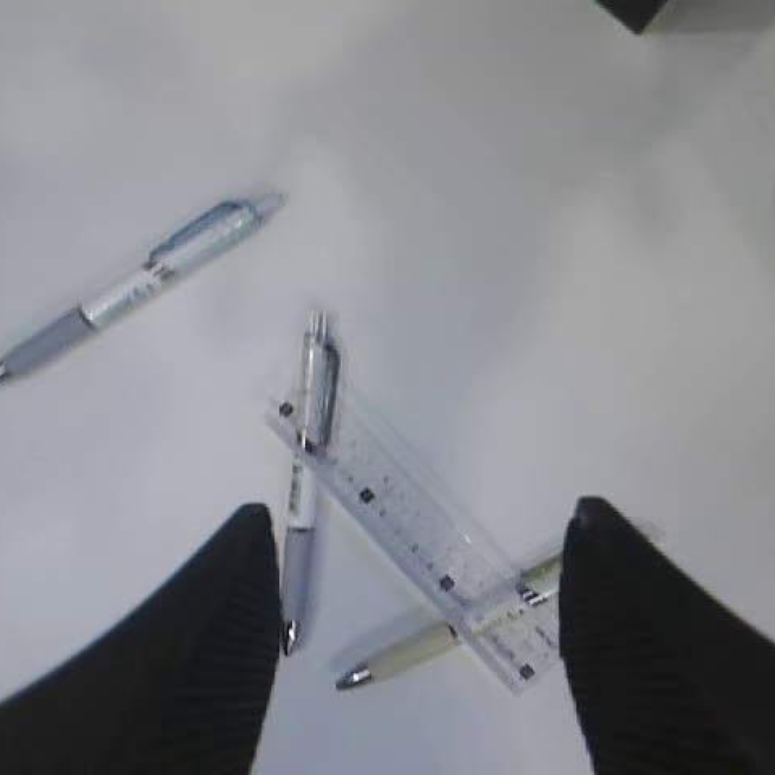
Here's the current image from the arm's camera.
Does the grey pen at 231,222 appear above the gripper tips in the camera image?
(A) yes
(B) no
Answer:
A
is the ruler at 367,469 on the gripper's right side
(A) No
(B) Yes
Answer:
A
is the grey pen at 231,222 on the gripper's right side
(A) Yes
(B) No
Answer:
B
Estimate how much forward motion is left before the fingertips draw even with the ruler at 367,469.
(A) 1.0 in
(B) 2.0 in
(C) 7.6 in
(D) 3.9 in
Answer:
C
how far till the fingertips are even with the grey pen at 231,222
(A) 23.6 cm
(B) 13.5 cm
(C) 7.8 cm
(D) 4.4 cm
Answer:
A
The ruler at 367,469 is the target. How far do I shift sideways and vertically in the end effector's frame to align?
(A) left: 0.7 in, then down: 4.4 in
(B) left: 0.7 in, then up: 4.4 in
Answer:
A
